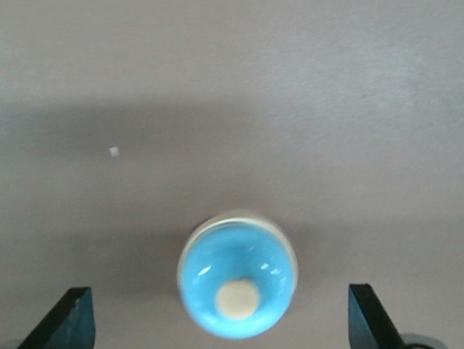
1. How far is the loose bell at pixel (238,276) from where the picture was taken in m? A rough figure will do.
0.21 m.
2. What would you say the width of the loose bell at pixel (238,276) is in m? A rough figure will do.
0.06 m.
